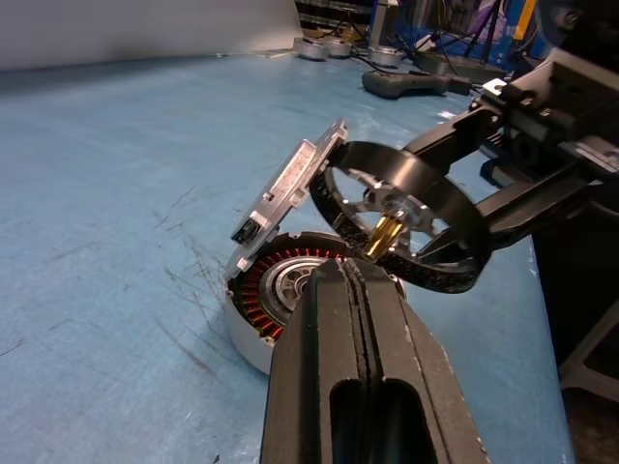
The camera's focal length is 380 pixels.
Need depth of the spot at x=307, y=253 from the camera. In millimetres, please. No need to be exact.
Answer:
203 millimetres
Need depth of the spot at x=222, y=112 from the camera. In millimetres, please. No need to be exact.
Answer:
499 millimetres
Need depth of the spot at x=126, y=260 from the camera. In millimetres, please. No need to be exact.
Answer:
238 millimetres
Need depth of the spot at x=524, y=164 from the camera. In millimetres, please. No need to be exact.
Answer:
167 millimetres
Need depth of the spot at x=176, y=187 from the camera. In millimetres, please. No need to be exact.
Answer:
323 millimetres
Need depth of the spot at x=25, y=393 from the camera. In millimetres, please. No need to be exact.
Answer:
159 millimetres
